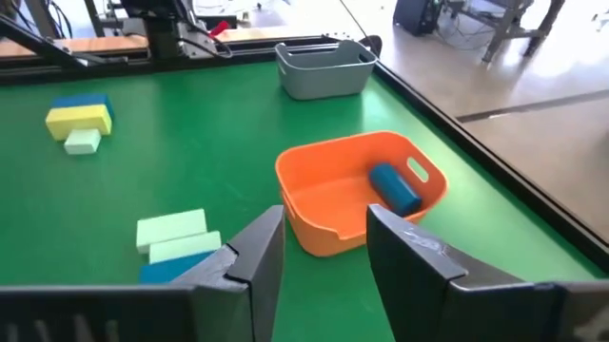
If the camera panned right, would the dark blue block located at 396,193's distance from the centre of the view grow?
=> no
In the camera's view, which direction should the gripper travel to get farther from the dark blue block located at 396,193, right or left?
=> left
